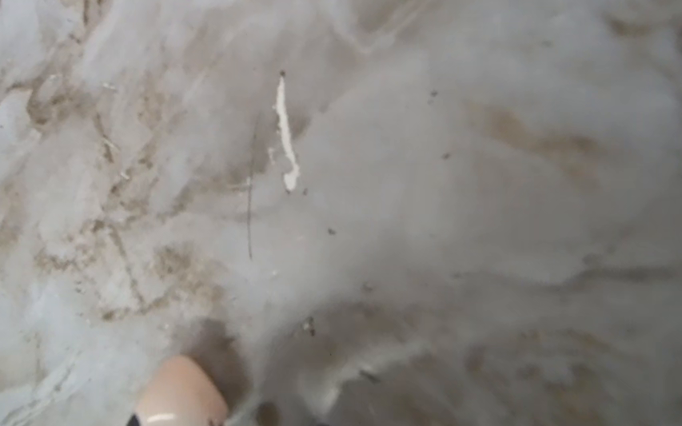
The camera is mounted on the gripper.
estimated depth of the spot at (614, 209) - 0.079 m
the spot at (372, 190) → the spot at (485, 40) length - 0.028 m
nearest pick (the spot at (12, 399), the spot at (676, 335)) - The spot at (676, 335)
